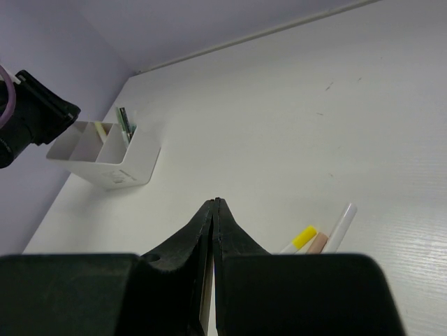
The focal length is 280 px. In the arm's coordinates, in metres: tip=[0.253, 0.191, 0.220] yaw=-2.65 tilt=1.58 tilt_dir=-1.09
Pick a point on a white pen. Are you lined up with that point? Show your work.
White pen: at (341, 224)
Spot straight below the gripper: (320, 297)
Offset right in the picture ≈ 0.040 m
Offset up in the picture ≈ 0.068 m
Picture right, in the arm's axes = (cos(yaw), sin(yaw)) = (cos(-2.65), sin(-2.65)) = (-0.882, -0.472)
Picture up, in the arm's axes = (-sin(yaw), cos(yaw)) = (0.472, -0.882)
Move = offset right × picture right + offset up × picture up = 0.040 × (-0.882, -0.472) + 0.068 × (0.472, -0.882) = (-0.003, -0.079) m
Target = tip + move = (0.253, 0.191) + (-0.003, -0.079) = (0.250, 0.112) m
Distance to move = √((-0.003)² + (-0.079)²) = 0.079 m
Lined up (within 0.02 m)? 0.079 ≥ 0.02, so no
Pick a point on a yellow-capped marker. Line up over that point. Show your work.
Yellow-capped marker: at (304, 238)
Spot straight below the gripper: (320, 297)
Offset right in the picture ≈ -0.001 m
Offset up in the picture ≈ 0.063 m
Picture right, in the arm's axes = (cos(yaw), sin(yaw)) = (cos(-2.65), sin(-2.65)) = (-0.882, -0.472)
Picture up, in the arm's axes = (-sin(yaw), cos(yaw)) = (0.472, -0.882)
Move = offset right × picture right + offset up × picture up = -0.001 × (-0.882, -0.472) + 0.063 × (0.472, -0.882) = (0.031, -0.055) m
Target = tip + move = (0.253, 0.191) + (0.031, -0.055) = (0.284, 0.136) m
Distance to move = √(0.031² + (-0.055)²) = 0.063 m
Lined up already (within 0.02 m)? 0.063 ≥ 0.02, so no
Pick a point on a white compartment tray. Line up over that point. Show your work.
White compartment tray: at (105, 158)
Spot straight below the gripper: (320, 297)
Offset right in the picture ≈ -0.308 m
Offset up in the picture ≈ 0.265 m
Picture right, in the arm's axes = (cos(yaw), sin(yaw)) = (cos(-2.65), sin(-2.65)) = (-0.882, -0.472)
Picture up, in the arm's axes = (-sin(yaw), cos(yaw)) = (0.472, -0.882)
Move = offset right × picture right + offset up × picture up = -0.308 × (-0.882, -0.472) + 0.265 × (0.472, -0.882) = (0.397, -0.088) m
Target = tip + move = (0.253, 0.191) + (0.397, -0.088) = (0.650, 0.103) m
Distance to move = √(0.397² + (-0.088)²) = 0.407 m
Lined up already (within 0.02 m)? 0.407 ≥ 0.02, so no
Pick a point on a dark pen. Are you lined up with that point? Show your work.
Dark pen: at (125, 120)
Spot straight below the gripper: (320, 297)
Offset right in the picture ≈ -0.251 m
Offset up in the picture ≈ 0.318 m
Picture right, in the arm's axes = (cos(yaw), sin(yaw)) = (cos(-2.65), sin(-2.65)) = (-0.882, -0.472)
Picture up, in the arm's axes = (-sin(yaw), cos(yaw)) = (0.472, -0.882)
Move = offset right × picture right + offset up × picture up = -0.251 × (-0.882, -0.472) + 0.318 × (0.472, -0.882) = (0.371, -0.162) m
Target = tip + move = (0.253, 0.191) + (0.371, -0.162) = (0.624, 0.029) m
Distance to move = √(0.371² + (-0.162)²) = 0.405 m
Lined up (within 0.02 m)? 0.405 ≥ 0.02, so no
